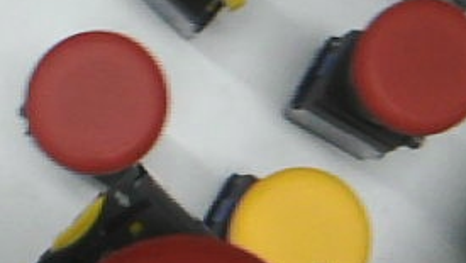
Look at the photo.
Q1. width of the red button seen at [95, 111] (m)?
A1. Approx. 0.037 meters.

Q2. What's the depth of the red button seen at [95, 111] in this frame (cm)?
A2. Approx. 21.8 centimeters.

